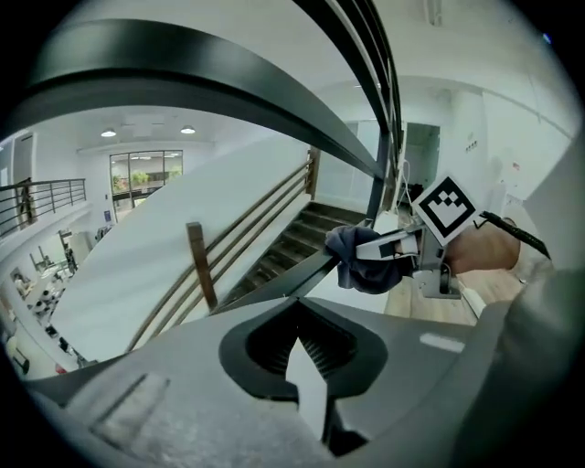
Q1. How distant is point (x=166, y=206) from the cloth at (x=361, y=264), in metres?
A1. That's roughly 1.53m.

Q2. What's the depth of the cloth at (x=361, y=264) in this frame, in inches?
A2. Roughly 9in.

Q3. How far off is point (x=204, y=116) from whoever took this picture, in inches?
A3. Around 151in.

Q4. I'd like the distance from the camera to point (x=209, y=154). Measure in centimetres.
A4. About 575cm.

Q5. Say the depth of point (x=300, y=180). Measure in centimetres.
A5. Point (x=300, y=180) sits about 221cm away.

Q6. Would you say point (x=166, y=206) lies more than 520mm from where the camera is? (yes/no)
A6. yes

